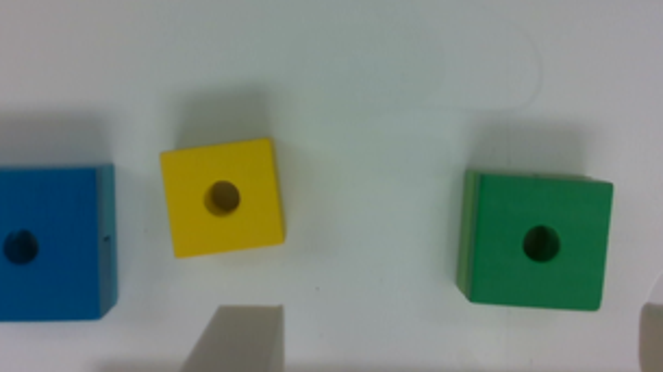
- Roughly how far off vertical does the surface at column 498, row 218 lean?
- About 88 deg
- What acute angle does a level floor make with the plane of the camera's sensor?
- About 7 deg
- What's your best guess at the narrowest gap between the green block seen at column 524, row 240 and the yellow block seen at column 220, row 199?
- About 0.080 m
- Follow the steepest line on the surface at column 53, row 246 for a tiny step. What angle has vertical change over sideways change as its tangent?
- About 3 deg
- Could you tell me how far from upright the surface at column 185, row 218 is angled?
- About 87 deg
